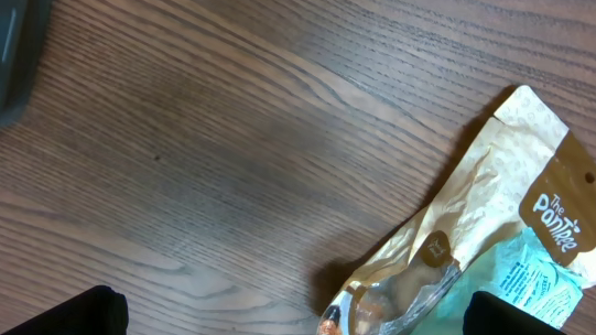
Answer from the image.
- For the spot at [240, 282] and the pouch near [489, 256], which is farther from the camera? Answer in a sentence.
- Of the spot at [240, 282] and the pouch near [489, 256], the more remote from the camera is the spot at [240, 282].
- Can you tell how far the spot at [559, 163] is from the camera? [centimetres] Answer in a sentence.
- Seen from the camera, the spot at [559, 163] lies at a depth of 21.9 cm.
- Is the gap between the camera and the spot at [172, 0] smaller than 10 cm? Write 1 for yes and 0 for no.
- 0
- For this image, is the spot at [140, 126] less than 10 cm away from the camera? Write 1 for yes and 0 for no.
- 0
